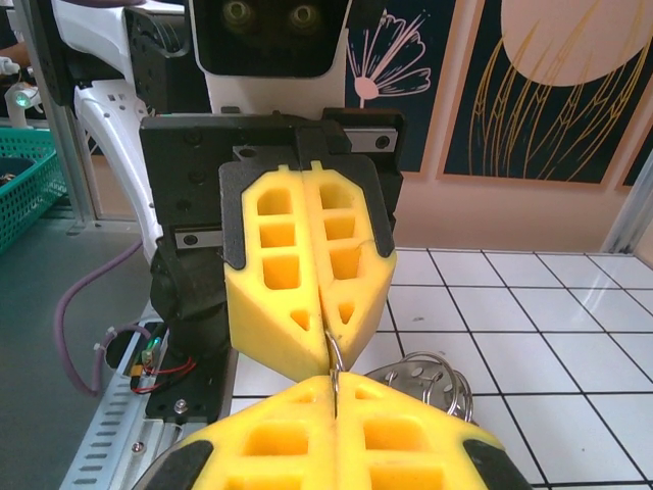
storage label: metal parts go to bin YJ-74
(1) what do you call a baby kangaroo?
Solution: a joey
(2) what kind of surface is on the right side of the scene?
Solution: it's a white tiled surface with dark grout lines.
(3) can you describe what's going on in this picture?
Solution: two sets of chunky gripper jaws meet in the middle, with a small shiny metal piece between their tips. a robot with a dark screen-like face is behind them, and a roundish metal object sits on the work surface. there's botanical-style art on the wall at the back.
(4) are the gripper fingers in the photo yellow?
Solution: yes, the gripper fingers are bright yellow.
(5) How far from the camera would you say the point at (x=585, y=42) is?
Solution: 24.4 in.
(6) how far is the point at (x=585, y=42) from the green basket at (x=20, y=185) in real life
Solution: 34.8 in.
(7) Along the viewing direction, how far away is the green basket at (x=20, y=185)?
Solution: 23.3 in.
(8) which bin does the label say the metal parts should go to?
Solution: bin YJ-74
